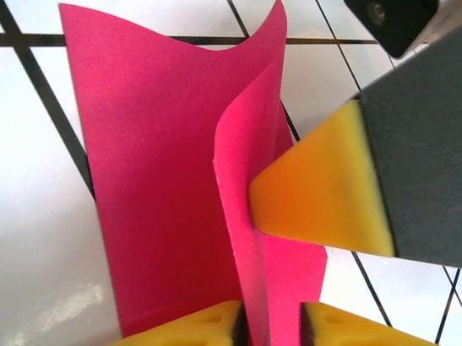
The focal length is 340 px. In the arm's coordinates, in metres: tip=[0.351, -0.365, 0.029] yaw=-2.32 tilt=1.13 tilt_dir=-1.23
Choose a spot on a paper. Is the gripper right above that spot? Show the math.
Paper: at (160, 159)
Spot straight below the gripper: (273, 316)
Offset right in the picture ≈ -0.032 m
Offset up in the picture ≈ 0.046 m
Picture right, in the arm's axes = (cos(yaw), sin(yaw)) = (cos(-2.32), sin(-2.32)) = (-0.681, -0.732)
Picture up, in the arm's axes = (-sin(yaw), cos(yaw)) = (0.732, -0.681)
Move = offset right * picture right + offset up * picture up = -0.032 * (-0.681, -0.732) + 0.046 * (0.732, -0.681) = (0.055, -0.008) m
Target = tip + move = (0.351, -0.365) + (0.055, -0.008) = (0.406, -0.373) m
Distance to move = sqrt(0.055^2 + (-0.008)^2) = 0.056 m
Lined up (within 0.02 m)? 0.056 >= 0.02, so no
